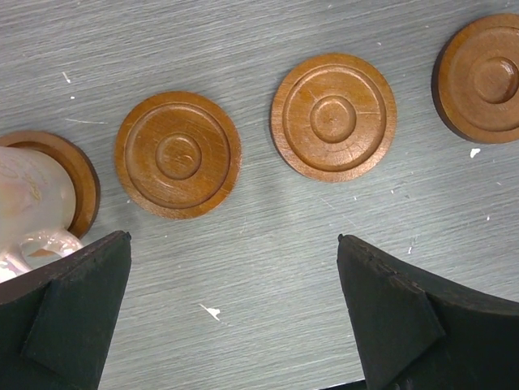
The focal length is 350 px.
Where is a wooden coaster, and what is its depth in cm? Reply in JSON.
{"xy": [178, 145], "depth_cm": 30.2}
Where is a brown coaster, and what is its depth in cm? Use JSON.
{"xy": [333, 115], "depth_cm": 30.6}
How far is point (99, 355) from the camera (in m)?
0.116
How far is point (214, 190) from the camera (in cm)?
30.5
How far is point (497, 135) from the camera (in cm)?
30.6
